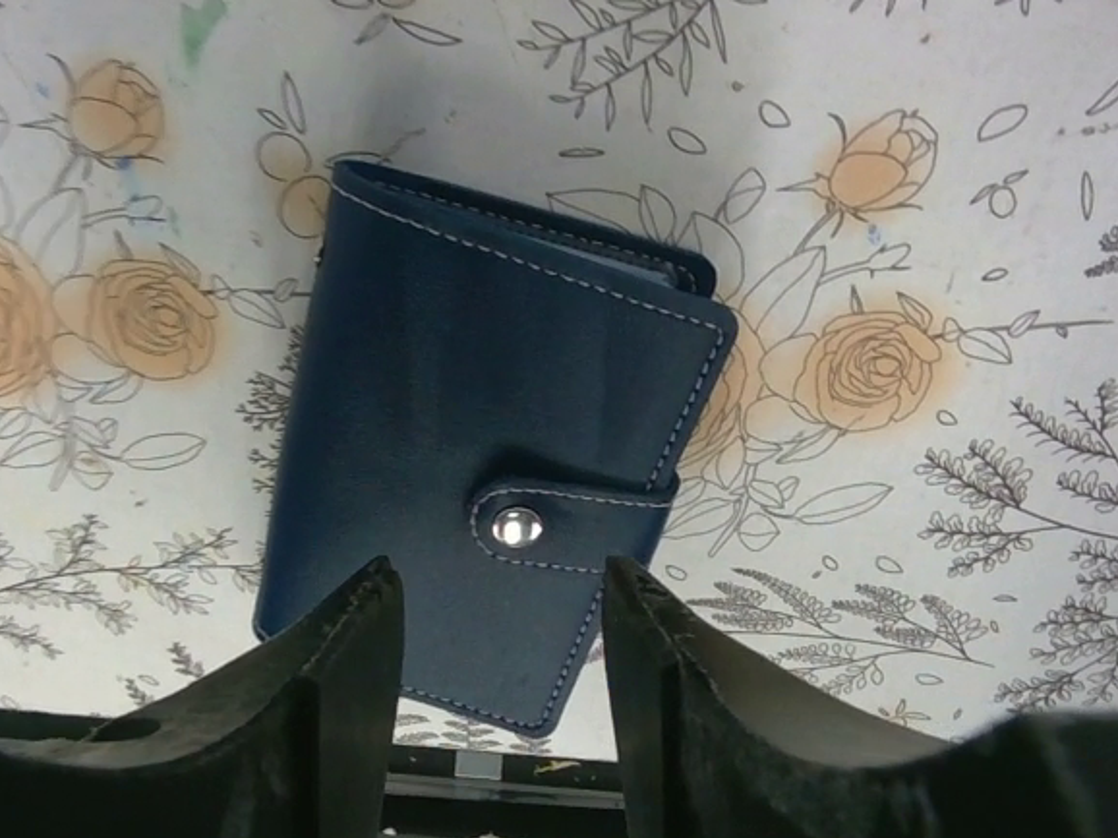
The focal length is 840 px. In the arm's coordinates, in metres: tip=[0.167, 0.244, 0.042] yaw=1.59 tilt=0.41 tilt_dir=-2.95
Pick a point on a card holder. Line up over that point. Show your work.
Card holder: at (519, 333)
Spot straight below the gripper: (510, 526)
Error right in the picture ≈ 0.002 m
Error up in the picture ≈ 0.038 m
Picture right, in the arm's axes = (cos(yaw), sin(yaw)) = (cos(1.59), sin(1.59)) = (-0.019, 1.000)
Picture up, in the arm's axes = (-sin(yaw), cos(yaw)) = (-1.000, -0.019)
Move = error right * picture right + error up * picture up = 0.002 * (-0.019, 1.000) + 0.038 * (-1.000, -0.019) = (-0.038, 0.001) m
Goal = tip + move = (0.167, 0.244) + (-0.038, 0.001) = (0.129, 0.245) m
Distance to move = sqrt((-0.038)^2 + 0.001^2) = 0.038 m
Lined up to begin with (within 0.02 m)? 0.038 >= 0.02, so no
